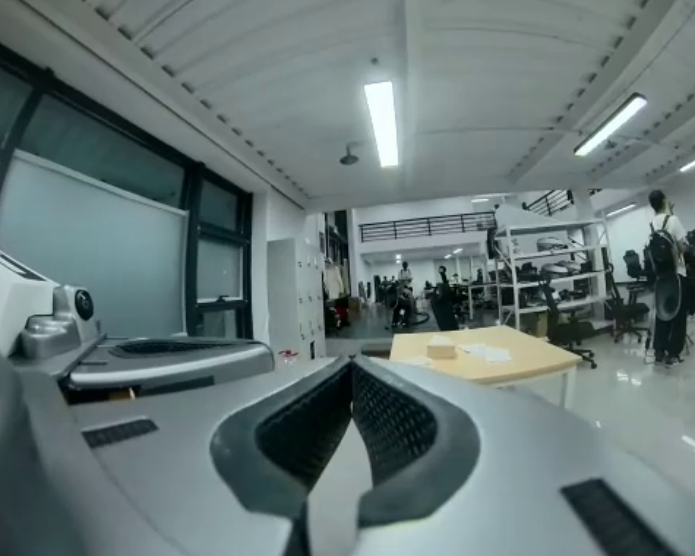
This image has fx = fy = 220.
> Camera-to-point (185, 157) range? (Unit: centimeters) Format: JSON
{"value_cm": 175}
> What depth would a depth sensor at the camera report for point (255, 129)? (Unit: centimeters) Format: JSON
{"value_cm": 186}
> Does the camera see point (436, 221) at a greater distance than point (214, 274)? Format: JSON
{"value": true}
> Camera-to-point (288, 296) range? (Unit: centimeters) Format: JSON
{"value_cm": 257}
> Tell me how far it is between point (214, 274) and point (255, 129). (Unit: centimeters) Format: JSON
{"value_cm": 163}
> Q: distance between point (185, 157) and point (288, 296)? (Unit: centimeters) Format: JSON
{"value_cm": 188}
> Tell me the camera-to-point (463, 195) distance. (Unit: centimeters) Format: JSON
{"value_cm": 322}
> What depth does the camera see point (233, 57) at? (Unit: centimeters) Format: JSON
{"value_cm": 101}
